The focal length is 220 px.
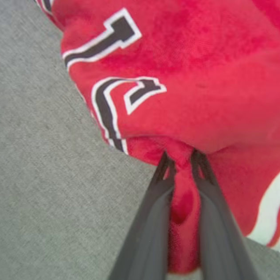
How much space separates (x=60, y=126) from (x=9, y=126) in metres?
0.04

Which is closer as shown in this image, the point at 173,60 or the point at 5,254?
the point at 173,60

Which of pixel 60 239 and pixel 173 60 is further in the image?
pixel 60 239

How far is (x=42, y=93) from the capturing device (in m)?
0.15

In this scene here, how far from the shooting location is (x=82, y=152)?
0.15 metres

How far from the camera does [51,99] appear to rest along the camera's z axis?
0.505 feet

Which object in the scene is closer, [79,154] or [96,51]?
[96,51]

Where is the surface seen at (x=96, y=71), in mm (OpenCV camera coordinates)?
(-22, -36, 117)

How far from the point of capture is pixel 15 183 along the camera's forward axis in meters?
0.16

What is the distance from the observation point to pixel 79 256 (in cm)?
15.5

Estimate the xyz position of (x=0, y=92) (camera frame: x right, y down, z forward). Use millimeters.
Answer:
(-93, -32, 162)

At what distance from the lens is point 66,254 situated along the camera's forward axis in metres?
0.16

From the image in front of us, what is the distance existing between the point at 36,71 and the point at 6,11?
4.7 centimetres

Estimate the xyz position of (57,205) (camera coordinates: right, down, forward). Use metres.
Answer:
(-0.054, 0.044, 0.156)

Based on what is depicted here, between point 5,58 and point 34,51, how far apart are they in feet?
0.07

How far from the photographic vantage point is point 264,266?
0.429 ft

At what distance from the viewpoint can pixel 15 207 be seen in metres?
0.16

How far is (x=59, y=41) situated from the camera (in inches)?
5.98

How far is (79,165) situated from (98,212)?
3.4 cm

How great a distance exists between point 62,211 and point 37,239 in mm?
28
